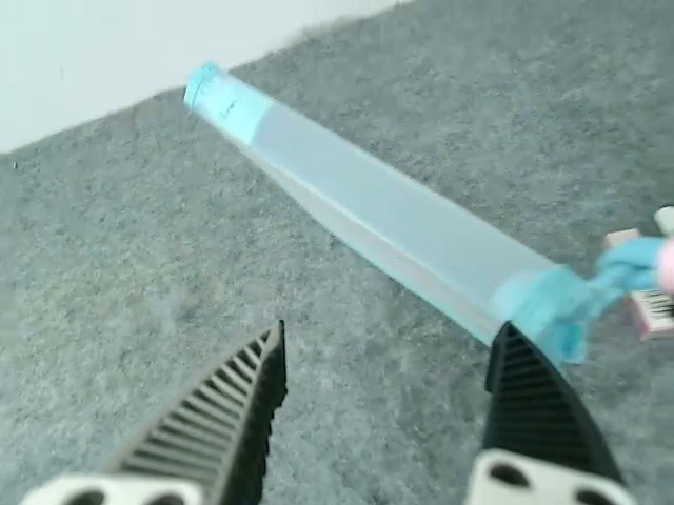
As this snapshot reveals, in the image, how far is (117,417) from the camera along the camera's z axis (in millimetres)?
280

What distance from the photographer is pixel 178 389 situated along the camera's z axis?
0.277 m

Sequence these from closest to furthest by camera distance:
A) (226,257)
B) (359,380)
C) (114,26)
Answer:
(359,380) < (226,257) < (114,26)

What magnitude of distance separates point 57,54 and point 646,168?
0.411m

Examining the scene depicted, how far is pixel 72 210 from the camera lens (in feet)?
1.171

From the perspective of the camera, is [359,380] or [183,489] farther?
[359,380]

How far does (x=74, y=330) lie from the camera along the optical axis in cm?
31.2

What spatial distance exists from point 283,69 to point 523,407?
1.085 ft

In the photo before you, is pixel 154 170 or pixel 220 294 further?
pixel 154 170

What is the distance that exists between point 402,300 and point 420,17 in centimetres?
21.6

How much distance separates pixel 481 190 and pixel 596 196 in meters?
0.060

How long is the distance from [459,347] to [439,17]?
239 mm

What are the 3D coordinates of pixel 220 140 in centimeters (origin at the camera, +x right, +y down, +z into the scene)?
(-8.4, -8.6, 34.9)

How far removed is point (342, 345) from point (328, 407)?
3.4 cm

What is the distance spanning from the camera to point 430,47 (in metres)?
0.333

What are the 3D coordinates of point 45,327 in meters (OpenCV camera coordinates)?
(-0.194, 0.047, 0.319)

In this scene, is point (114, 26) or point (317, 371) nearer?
point (317, 371)

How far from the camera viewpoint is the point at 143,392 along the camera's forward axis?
0.925 ft

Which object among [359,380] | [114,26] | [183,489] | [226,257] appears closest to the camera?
[183,489]

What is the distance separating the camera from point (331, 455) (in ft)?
0.795

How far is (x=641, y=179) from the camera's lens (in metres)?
0.260

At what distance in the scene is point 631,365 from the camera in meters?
0.226

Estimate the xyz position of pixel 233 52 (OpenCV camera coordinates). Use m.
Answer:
(-0.083, -0.167, 0.387)
